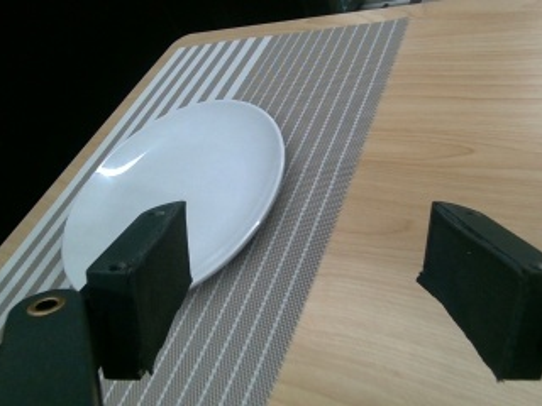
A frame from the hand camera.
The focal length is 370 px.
viewer distance to the plate located at (190, 178) (centimetres): 32.0
straight-line distance the plate located at (190, 178) to the spot at (409, 19) (centimetres): 25.1
distance camera to the spot at (342, 373) (centimetres): 18.5
depth at the spot at (409, 19) (centimetres): 34.2
distance camera to the spot at (327, 213) (centimetres): 24.5
